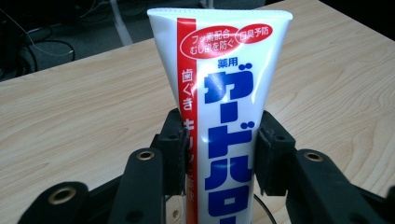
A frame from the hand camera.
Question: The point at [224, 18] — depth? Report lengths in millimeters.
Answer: 75 mm

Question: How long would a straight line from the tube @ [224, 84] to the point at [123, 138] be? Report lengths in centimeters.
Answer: 21.4 cm

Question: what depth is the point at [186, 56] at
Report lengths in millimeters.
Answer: 77 mm

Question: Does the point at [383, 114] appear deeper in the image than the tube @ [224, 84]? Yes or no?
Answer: yes

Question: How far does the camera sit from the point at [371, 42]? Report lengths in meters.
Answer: 0.394 m

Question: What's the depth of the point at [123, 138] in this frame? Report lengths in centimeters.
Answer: 26.0 cm

